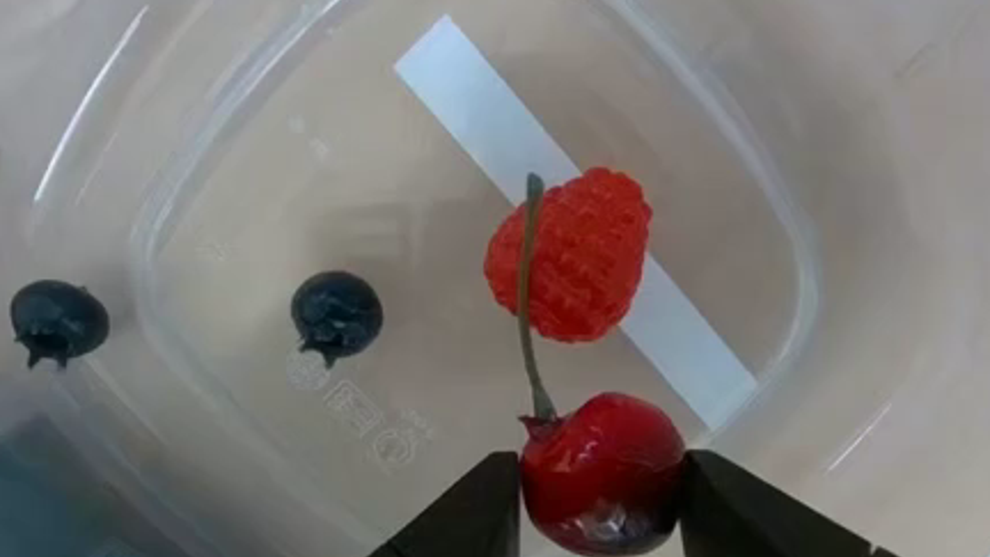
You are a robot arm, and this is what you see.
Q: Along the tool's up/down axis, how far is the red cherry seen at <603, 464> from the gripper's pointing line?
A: Up: 0.009 m
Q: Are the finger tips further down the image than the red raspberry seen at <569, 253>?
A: Yes
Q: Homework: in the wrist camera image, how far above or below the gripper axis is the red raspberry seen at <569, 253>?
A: Up: 0.031 m
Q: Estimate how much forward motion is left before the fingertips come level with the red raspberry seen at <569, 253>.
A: About 0.013 m
